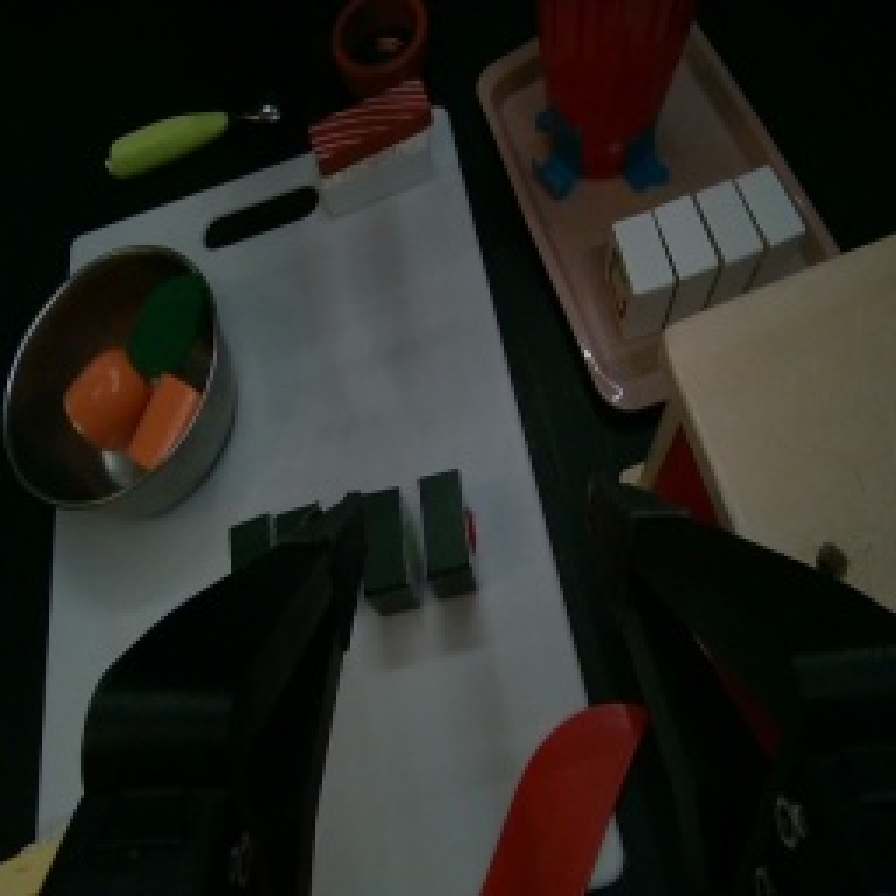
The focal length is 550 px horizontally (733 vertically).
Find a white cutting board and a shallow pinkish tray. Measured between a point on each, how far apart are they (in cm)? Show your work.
White cutting board: at (369, 351), depth ≈ 33.8 cm
Shallow pinkish tray: at (708, 131), depth ≈ 35.7 cm
Difference in the image plane ≈ 24.6 cm
Depth difference = 35.7 - 33.8 = 1.9 cm
Total distance = √(difference in the image plane² + depth difference²) = √(24.6² + 1.9²) = 24.7 cm
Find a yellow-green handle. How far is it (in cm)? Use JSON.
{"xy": [155, 145], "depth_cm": 40.8}
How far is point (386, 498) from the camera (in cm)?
26.4
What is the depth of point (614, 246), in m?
0.301
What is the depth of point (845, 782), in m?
0.068
